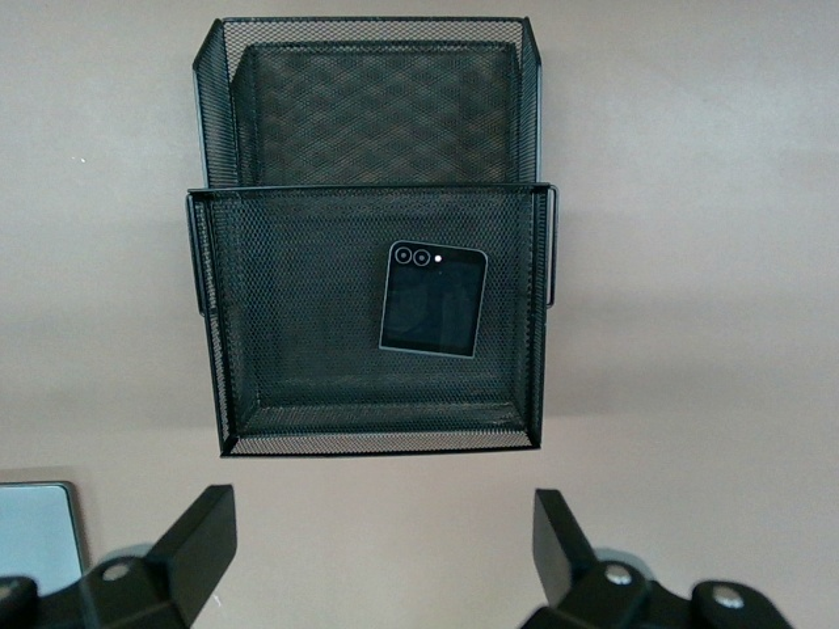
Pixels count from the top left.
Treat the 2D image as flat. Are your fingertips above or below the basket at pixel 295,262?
below
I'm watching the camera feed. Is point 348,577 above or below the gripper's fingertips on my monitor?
below
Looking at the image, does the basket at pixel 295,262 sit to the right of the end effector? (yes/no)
no
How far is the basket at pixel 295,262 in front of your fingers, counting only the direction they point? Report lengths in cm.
33
